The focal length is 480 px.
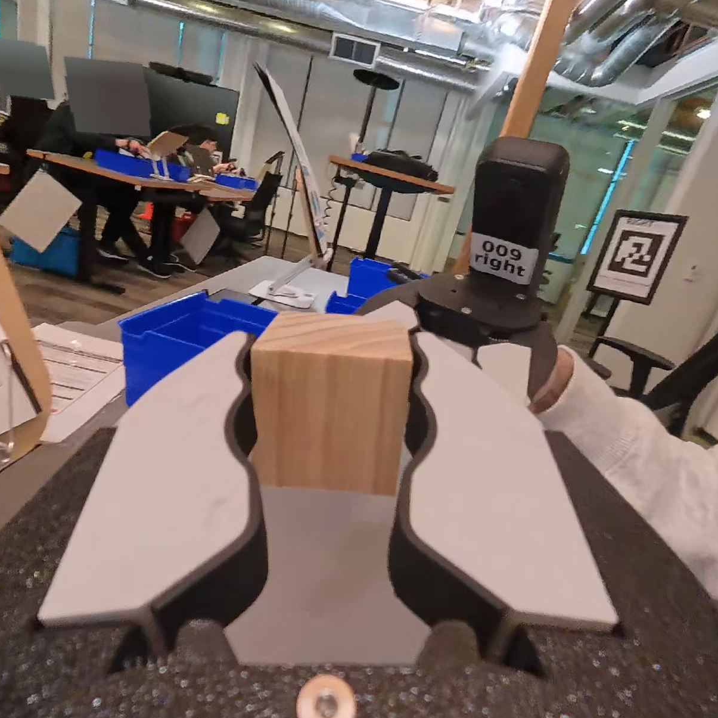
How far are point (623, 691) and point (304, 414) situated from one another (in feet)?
0.265

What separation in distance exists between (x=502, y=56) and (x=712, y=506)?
5.715 meters

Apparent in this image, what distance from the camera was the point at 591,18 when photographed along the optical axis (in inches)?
136.37

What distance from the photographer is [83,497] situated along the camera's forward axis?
7.3cm

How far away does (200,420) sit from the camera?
91 mm

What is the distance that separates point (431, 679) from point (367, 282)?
62.16 inches

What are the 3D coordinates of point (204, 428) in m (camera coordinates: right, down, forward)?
(-0.030, 0.014, 0.089)

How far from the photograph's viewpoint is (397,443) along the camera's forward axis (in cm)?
12.0

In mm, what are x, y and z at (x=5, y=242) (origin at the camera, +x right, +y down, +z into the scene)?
(-2762, -884, 3582)

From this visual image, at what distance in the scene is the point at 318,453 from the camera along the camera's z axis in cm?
12.2

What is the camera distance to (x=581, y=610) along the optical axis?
0.205 ft

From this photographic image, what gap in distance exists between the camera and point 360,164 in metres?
2.760

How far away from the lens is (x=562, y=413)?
0.336m

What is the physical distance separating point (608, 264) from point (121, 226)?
3280 millimetres

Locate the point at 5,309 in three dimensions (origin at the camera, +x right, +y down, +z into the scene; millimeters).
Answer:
(-233, -31, 301)

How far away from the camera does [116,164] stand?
3.062m

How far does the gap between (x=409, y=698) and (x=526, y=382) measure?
0.679ft
